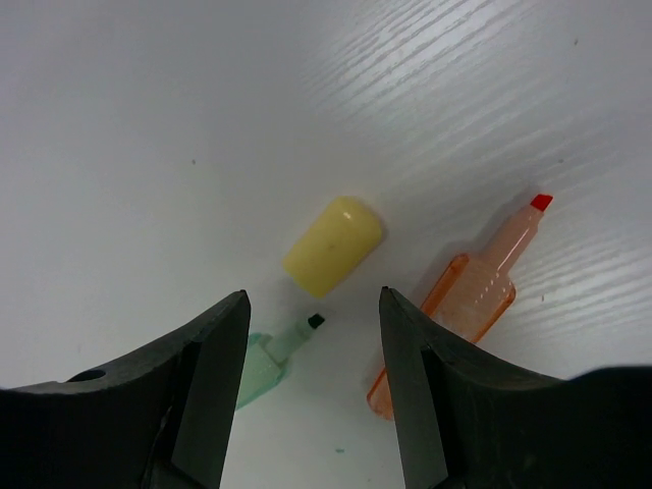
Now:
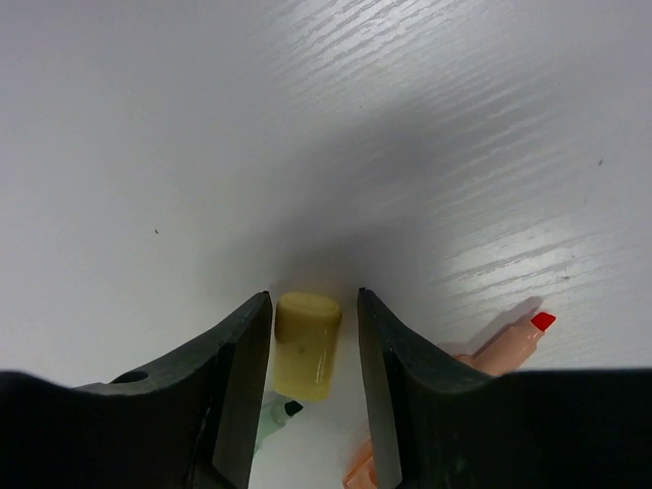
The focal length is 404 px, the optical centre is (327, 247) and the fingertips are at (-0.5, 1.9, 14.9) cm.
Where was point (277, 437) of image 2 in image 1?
[304, 351]
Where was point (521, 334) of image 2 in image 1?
[522, 217]
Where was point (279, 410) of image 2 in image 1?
[303, 324]
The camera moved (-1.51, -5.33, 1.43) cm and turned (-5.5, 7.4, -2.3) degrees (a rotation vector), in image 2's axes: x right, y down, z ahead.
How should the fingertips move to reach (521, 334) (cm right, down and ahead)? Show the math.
In image 1: (522, 217)
Lens distortion: small
Corrected for the turn = (522, 217) rotated by (5.5, -7.4, 2.3) degrees = (465, 187)
Shift in y = 187 - 334 = -147 px
Pixels from centre = 187 - 247 = -60 px
Depth = (focal length · move down - pixels from centre · move ahead) / shift = (404 · (-5.33) - (-60) · 1.43) / (-147) = (-2153.32 - (-85.8)) / (-147) = -2067.52 / (-147) = 14.1 cm
Right of the camera = (x - centre x) · depth / focal length = (521 - 327) · 14.1 / 404 = 6.8 cm
Down from the camera = (y - centre y) · depth / focal length = (334 - 247) · 14.1 / 404 = 3.0 cm
From the fingertips = (right, down, depth) - fingertips = (6.8, 3.0, 14.1) - (-0.5, 1.9, 14.9) = (7.3, 1.1, -0.8) cm
Between the fingers? no
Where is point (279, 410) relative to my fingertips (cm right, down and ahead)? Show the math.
In image 1: (303, 324)
Lens distortion: small
Corrected for the turn = (303, 324) rotated by (5.5, -7.4, 2.3) degrees = (248, 283)
Shift in y = 283 - 410 = -127 px
Pixels from centre = 283 - 247 = 36 px
Depth = (focal length · move down - pixels from centre · move ahead) / shift = (404 · (-5.33) - 36 · 1.43) / (-127) = (-2153.32 - 51.48) / (-127) = -2204.8 / (-127) = 17.4 cm
Right of the camera = (x - centre x) · depth / focal length = (279 - 327) · 17.4 / 404 = -2.1 cm
Down from the camera = (y - centre y) · depth / focal length = (410 - 247) · 17.4 / 404 = 7.0 cm
From the fingertips = (right, down, depth) - fingertips = (-2.1, 7.0, 17.4) - (-0.5, 1.9, 14.9) = (-1.6, 5.1, 2.5) cm
Between the fingers? no
